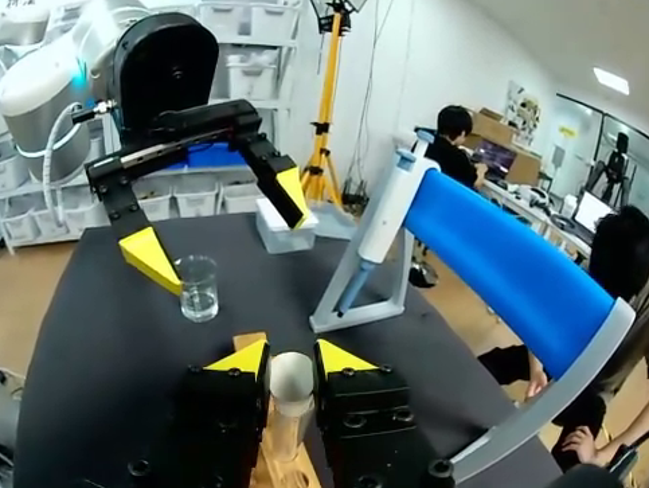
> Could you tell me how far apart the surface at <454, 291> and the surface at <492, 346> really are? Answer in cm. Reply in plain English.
Just about 51.4 centimetres.
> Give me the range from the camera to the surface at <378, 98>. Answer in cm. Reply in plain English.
Depth: 240.0 centimetres.
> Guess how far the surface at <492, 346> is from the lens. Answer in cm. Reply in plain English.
It's about 142.7 centimetres away.
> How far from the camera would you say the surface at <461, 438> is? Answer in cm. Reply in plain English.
I'd say 27.4 centimetres.
